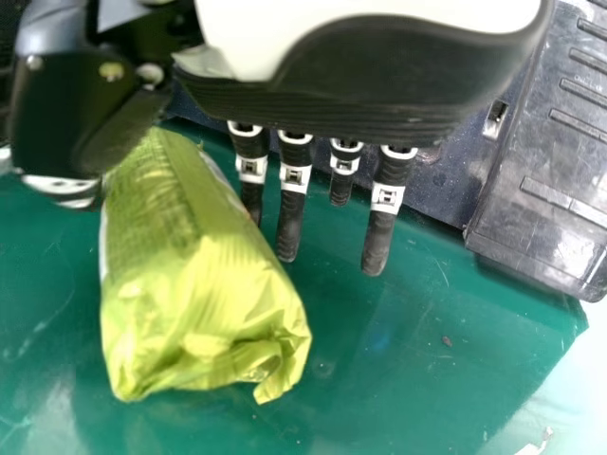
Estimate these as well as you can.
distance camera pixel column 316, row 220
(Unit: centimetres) 22.9 cm.
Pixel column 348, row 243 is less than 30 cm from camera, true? Yes.
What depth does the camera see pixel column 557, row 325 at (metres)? 0.188 m.
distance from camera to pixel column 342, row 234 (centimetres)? 22.2 cm.
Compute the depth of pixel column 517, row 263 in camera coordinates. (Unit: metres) 0.206 m.
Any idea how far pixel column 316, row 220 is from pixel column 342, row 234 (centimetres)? 2.0 cm.
